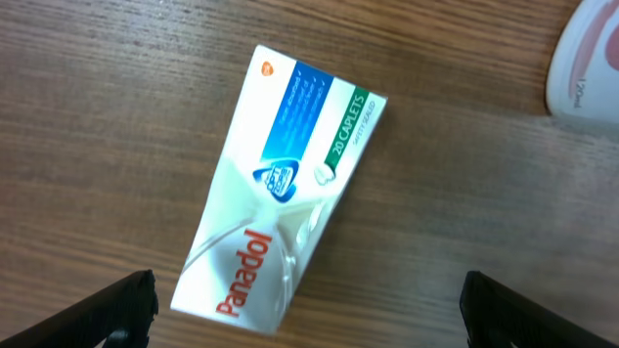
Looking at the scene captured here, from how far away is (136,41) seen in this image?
0.130 metres

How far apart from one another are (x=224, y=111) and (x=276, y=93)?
1.48 inches

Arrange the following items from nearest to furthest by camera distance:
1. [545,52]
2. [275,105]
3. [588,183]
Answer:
[275,105] < [545,52] < [588,183]

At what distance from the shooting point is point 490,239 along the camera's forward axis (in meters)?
0.169

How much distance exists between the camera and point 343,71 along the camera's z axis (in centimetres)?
13.7

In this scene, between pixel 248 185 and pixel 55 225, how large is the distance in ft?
0.362

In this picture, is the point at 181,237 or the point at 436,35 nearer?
the point at 436,35

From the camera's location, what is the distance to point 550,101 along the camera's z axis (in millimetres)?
137

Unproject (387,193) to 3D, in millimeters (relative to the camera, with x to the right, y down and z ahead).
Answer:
(39, 9, 158)

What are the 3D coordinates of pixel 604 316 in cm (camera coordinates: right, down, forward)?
(17.9, 8.6, 19.0)

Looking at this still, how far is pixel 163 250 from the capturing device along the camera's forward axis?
0.164 metres

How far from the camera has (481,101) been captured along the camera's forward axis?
0.144 m

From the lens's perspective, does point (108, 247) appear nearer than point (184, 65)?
No

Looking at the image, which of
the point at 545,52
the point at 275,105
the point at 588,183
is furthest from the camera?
the point at 588,183

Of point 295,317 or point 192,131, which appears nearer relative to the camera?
point 192,131

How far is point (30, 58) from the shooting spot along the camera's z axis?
0.131 metres

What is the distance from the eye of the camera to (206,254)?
0.433 feet

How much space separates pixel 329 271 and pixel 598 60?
0.144m

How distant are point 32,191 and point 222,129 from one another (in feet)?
0.318

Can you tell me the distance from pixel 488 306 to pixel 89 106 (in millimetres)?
166

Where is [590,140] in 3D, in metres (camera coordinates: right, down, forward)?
(0.137, -0.016, 0.153)

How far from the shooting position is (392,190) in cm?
15.7

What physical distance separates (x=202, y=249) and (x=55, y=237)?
0.288ft
